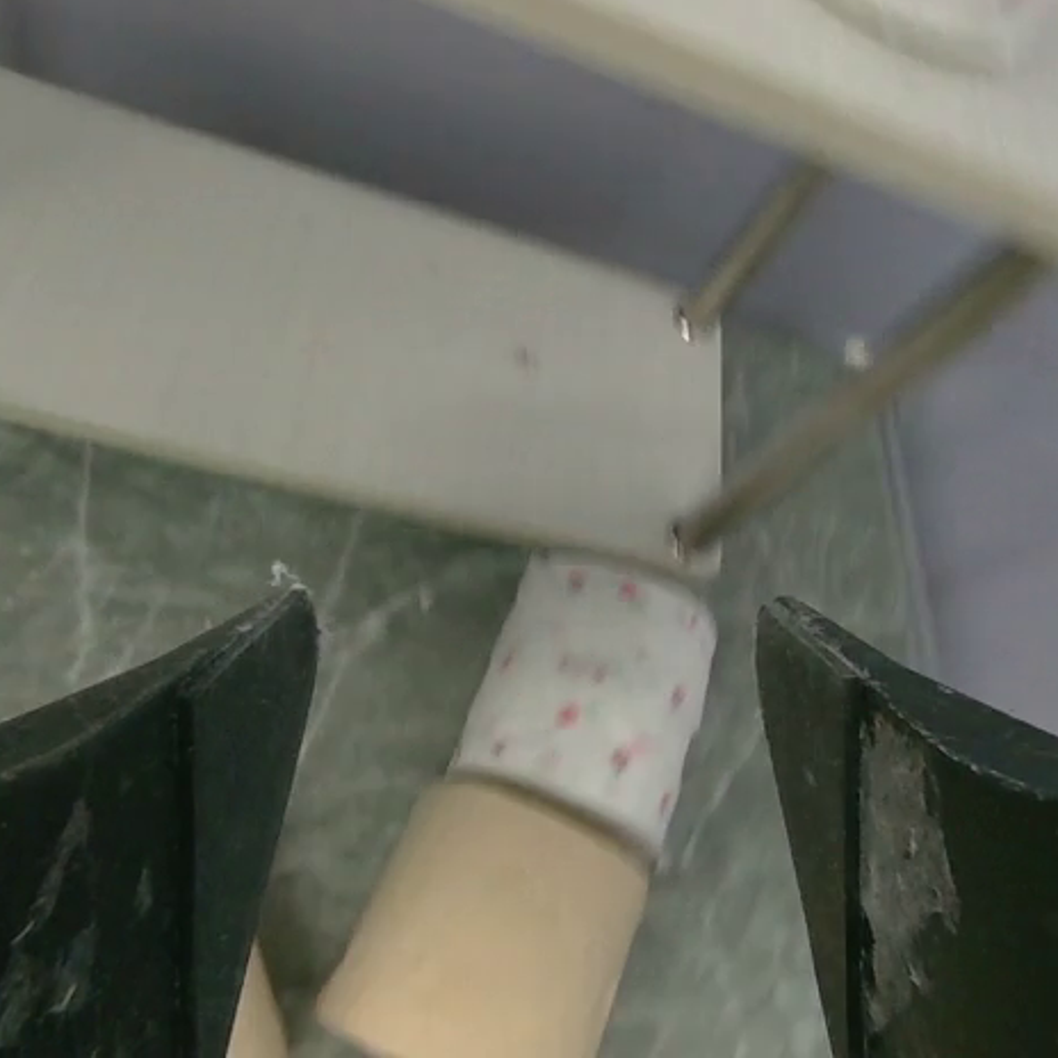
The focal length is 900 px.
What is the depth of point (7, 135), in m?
0.46
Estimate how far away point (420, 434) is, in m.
0.48
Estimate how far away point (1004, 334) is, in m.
0.67
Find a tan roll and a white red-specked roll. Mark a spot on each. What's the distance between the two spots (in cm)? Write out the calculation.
Tan roll: at (475, 933), depth ≈ 34.5 cm
White red-specked roll: at (589, 705), depth ≈ 41.8 cm
Difference across the image ≈ 8.6 cm
Depth difference = 41.8 - 34.5 = 7.3 cm
Total distance = √(difference across the image² + depth difference²) = √(8.6² + 7.3²) = 11.3 cm
